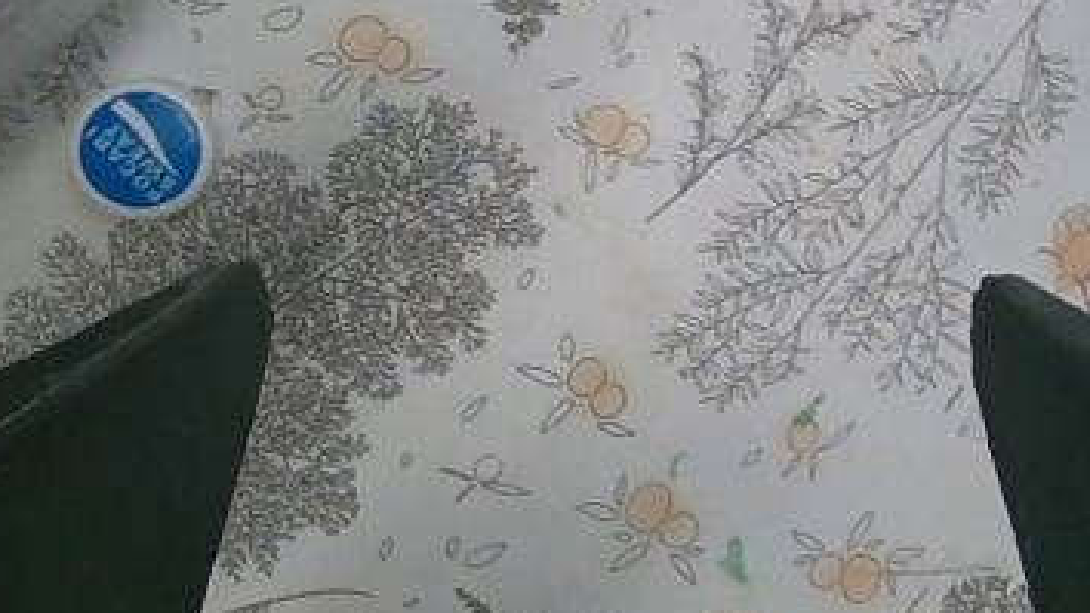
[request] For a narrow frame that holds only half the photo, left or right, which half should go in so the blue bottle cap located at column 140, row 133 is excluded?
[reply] right
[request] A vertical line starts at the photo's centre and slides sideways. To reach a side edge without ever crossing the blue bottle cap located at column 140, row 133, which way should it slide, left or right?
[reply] right
